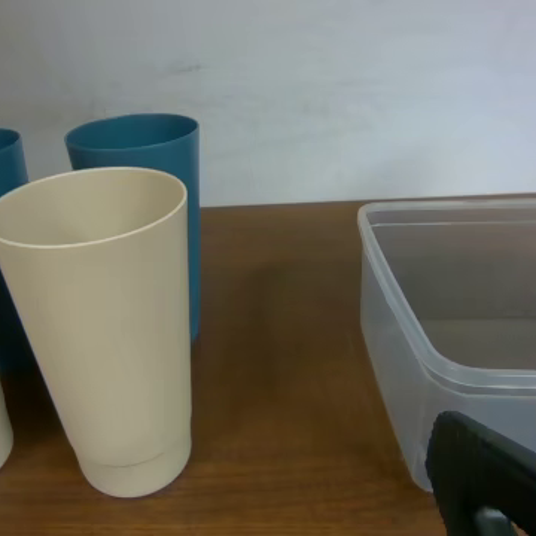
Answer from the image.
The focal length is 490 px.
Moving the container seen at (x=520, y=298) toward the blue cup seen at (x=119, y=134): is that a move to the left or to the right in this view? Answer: Left.
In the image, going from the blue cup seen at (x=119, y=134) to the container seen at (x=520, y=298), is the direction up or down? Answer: Down.
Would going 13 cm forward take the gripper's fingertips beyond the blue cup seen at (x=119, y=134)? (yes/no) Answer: No.
